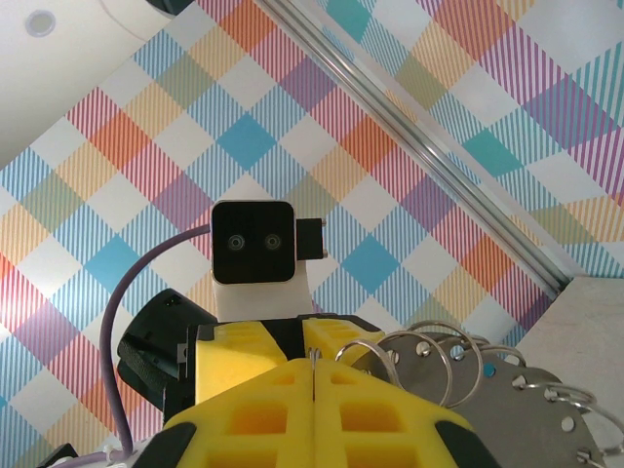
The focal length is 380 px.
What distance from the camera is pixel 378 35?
0.645 metres

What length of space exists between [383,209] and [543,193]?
0.280 m

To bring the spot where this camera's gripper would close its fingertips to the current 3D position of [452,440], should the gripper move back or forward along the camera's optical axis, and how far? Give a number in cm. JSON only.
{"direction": "back", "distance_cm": 3.5}

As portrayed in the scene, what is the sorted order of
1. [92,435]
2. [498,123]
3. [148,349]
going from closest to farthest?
[148,349] → [498,123] → [92,435]

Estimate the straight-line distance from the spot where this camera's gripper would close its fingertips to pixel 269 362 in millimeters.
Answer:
20

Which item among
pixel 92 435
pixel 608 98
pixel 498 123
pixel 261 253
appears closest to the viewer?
pixel 261 253

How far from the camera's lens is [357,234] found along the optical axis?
770 mm

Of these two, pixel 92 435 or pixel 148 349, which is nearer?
pixel 148 349

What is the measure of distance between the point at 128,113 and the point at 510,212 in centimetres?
77.6

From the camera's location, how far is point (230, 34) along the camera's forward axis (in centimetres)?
77.7

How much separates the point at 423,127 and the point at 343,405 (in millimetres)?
755

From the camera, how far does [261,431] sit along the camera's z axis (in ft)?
0.238

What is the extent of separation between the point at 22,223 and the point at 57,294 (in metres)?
0.150

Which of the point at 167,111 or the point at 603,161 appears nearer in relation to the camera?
the point at 603,161

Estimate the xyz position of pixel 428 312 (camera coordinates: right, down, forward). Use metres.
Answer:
(0.244, 0.155, 0.770)

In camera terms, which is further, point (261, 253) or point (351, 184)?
point (351, 184)

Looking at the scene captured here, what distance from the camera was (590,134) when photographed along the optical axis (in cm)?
48.2

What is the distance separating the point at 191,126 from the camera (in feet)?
2.490

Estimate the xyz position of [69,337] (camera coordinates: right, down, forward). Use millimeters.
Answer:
(-444, 191, 709)

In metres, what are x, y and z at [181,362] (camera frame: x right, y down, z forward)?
(-0.061, 0.061, 0.184)

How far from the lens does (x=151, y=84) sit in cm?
75.8

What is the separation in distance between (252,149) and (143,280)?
32.9 centimetres

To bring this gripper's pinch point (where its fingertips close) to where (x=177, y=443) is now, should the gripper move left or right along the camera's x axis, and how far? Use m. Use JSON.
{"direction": "left", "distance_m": 0.021}

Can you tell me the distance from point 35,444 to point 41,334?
0.195 m

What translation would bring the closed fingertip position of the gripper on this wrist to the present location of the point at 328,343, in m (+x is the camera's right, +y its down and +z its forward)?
(0.006, 0.002, 0.038)

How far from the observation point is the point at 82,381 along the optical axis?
70.4cm

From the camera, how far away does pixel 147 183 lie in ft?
2.439
